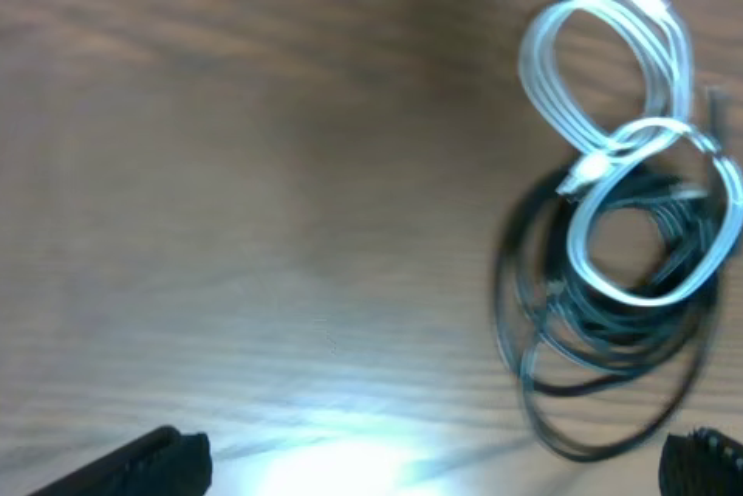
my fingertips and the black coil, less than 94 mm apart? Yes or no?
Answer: No
